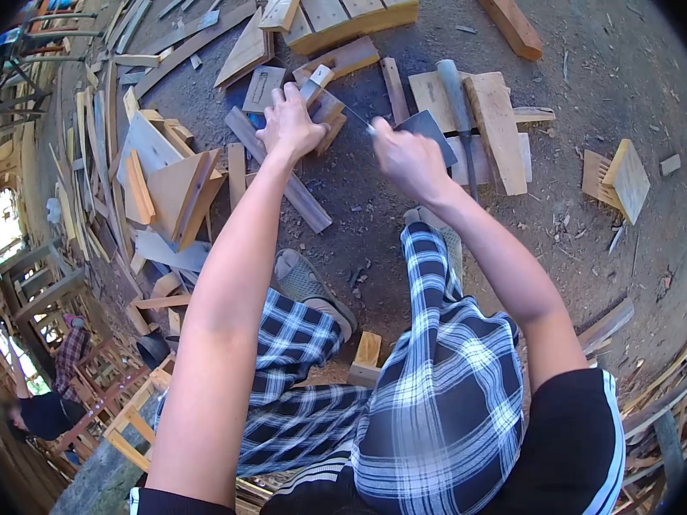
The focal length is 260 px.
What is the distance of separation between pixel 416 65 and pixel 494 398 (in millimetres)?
477

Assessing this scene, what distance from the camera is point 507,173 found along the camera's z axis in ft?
1.038

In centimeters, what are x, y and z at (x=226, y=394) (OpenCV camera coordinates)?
(-8.3, 9.9, 15.7)

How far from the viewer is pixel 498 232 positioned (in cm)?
27.3

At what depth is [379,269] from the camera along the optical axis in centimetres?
53.1

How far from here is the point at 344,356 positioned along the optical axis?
651 millimetres

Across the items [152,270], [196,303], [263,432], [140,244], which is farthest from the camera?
[152,270]

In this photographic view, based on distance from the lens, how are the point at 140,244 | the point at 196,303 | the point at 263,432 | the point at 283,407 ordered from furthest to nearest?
the point at 140,244 → the point at 283,407 → the point at 263,432 → the point at 196,303

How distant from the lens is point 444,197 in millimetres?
293

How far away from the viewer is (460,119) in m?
0.328

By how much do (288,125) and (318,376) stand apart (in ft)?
2.135

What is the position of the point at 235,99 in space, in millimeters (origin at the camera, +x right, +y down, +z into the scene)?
(-228, -337, 455)

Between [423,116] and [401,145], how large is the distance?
108mm

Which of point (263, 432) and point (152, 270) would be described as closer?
point (263, 432)

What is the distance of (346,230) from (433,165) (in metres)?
0.241

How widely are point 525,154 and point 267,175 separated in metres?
0.394

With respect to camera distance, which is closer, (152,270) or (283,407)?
(283,407)

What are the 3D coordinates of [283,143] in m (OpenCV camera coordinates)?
(-0.073, -0.139, 0.294)

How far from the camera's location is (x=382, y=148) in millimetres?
318

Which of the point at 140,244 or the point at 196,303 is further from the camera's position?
the point at 140,244

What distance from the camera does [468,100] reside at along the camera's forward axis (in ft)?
1.061

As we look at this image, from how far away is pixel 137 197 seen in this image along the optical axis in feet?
1.314

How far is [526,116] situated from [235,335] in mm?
500
